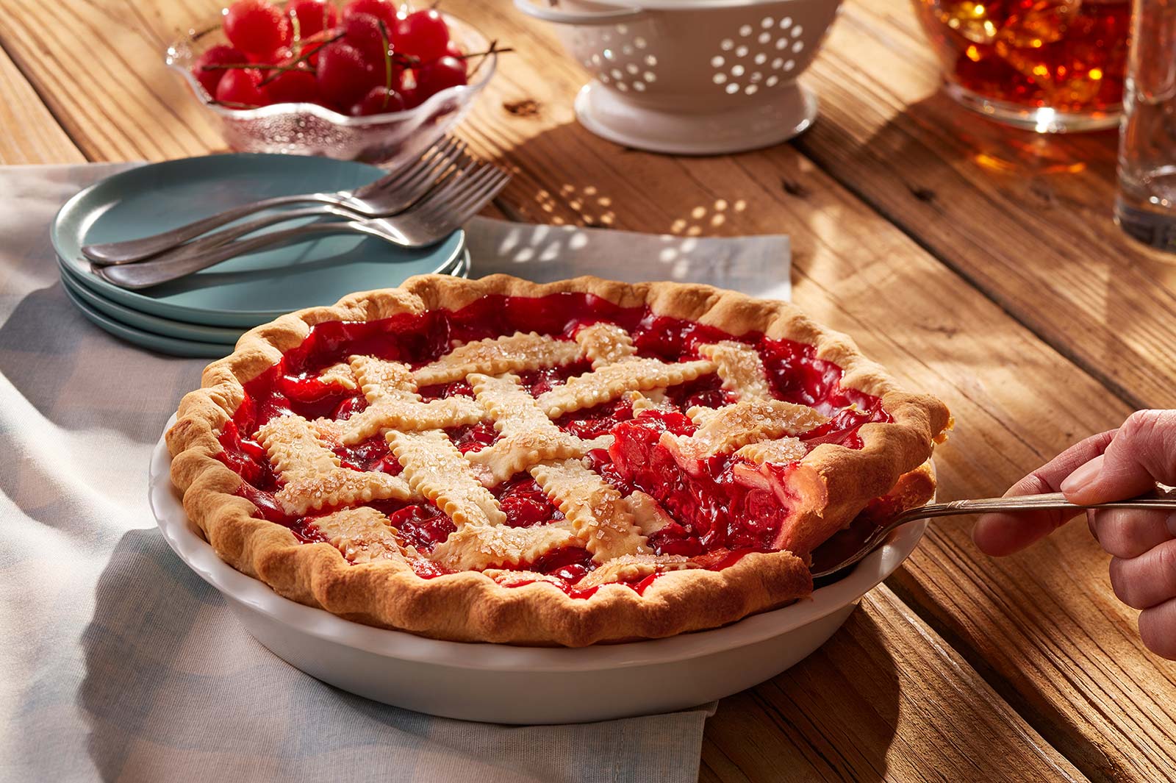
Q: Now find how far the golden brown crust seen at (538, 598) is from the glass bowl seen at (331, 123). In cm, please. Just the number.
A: 35.4
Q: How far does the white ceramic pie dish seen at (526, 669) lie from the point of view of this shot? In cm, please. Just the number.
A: 52.8
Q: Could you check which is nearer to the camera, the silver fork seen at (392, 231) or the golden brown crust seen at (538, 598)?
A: golden brown crust
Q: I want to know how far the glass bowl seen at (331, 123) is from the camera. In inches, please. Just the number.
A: 32.2
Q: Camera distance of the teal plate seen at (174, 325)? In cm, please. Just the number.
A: 71.5
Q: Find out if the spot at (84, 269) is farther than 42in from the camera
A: no
